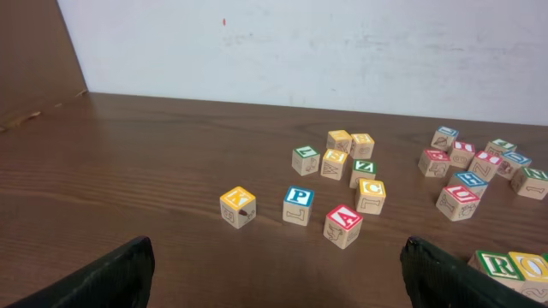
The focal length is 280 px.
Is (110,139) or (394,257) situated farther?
(110,139)

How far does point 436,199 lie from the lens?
370mm

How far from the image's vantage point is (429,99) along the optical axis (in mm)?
577

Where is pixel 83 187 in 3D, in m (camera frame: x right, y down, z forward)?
(-0.260, 0.045, 0.372)

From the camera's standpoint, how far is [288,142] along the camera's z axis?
48.9 centimetres

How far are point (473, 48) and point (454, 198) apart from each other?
353mm

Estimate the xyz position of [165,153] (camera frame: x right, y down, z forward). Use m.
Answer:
(-0.177, -0.001, 0.447)

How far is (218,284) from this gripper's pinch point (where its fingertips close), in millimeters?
194

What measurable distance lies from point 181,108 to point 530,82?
0.702 meters

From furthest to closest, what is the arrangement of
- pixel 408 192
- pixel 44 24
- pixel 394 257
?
pixel 44 24 → pixel 408 192 → pixel 394 257

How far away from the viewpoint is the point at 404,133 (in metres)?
0.529

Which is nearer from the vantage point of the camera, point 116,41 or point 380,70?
point 380,70

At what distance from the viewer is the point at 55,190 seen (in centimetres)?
36.6

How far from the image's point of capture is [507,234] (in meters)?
0.321

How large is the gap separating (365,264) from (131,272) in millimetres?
253

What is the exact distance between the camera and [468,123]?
1.884ft

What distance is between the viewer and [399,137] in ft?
1.690

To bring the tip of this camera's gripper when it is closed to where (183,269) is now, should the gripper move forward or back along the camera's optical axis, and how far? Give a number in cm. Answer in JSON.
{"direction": "forward", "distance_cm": 17.7}

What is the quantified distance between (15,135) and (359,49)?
64.9 centimetres

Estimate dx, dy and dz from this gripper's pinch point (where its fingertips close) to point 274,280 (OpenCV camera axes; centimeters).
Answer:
(-0.1, 8.6, 16.9)

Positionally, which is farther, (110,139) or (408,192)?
(110,139)

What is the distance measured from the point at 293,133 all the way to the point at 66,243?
0.363 metres

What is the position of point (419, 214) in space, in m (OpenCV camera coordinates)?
(0.180, 0.075, 0.345)

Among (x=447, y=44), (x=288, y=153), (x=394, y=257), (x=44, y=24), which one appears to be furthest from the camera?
(x=44, y=24)

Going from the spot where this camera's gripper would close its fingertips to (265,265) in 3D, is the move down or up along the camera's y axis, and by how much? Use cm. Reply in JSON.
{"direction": "down", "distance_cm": 7.8}

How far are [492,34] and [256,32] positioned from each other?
0.438 m

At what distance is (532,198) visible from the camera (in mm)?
377
